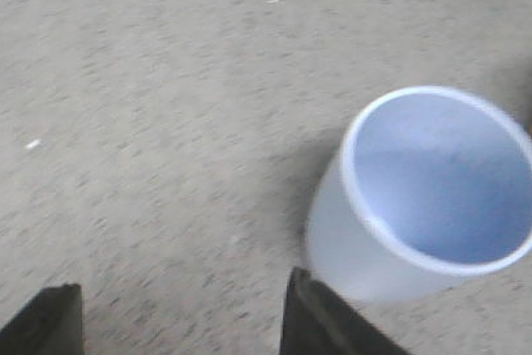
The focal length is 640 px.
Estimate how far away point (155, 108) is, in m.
0.364
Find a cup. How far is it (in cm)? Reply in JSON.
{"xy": [434, 195], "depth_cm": 30.4}
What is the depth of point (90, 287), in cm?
31.9
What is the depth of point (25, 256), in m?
0.323
